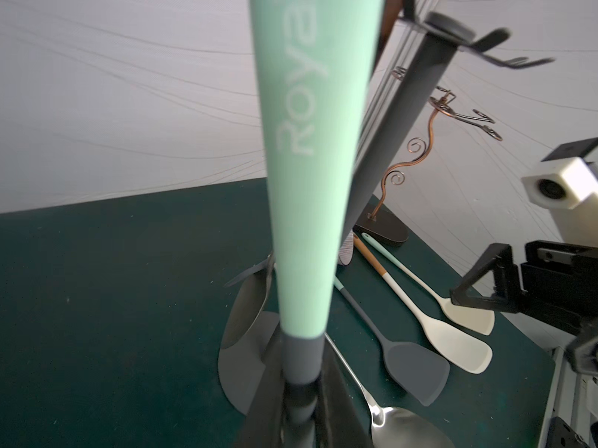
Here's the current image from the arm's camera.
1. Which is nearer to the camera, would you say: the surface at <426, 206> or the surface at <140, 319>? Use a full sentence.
In this photo, of the surface at <426, 206> and the surface at <140, 319>, the one closer to the camera is the surface at <140, 319>.
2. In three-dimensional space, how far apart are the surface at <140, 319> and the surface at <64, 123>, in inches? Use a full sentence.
The surface at <140, 319> and the surface at <64, 123> are 11.4 in apart.
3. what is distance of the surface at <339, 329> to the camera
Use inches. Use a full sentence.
The depth of the surface at <339, 329> is 17.5 in.
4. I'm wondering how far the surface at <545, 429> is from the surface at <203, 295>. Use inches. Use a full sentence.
Going straight from the surface at <203, 295> to the surface at <545, 429> covers 24.4 in.
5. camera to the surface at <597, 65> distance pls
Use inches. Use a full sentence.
By my estimate, the surface at <597, 65> is 17.6 in from the camera.
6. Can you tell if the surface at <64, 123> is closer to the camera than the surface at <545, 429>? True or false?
True
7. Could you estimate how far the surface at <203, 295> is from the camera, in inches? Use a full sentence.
In camera coordinates, the surface at <203, 295> has a depth of 16.1 in.
